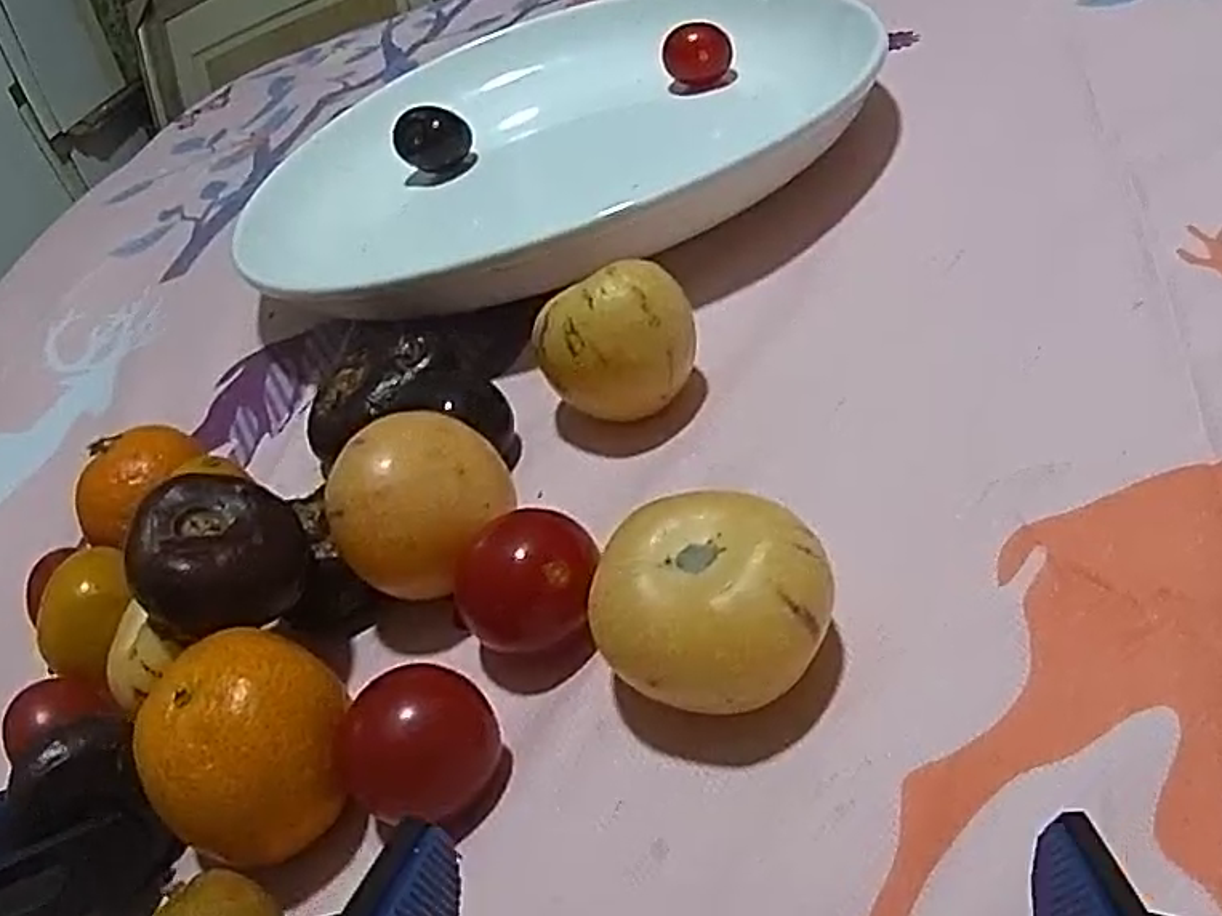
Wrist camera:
Rotating the picture 90 degrees counterclockwise, which would sit farther left, the pale yellow fruit at x=614, y=340 or the red tomato at x=524, y=572? Return JSON.
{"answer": "the pale yellow fruit"}
Turn the image upside down: which of the pale yellow fruit at x=614, y=340 or the red tomato at x=524, y=572 would now appear higher? Return JSON.
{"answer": "the red tomato"}
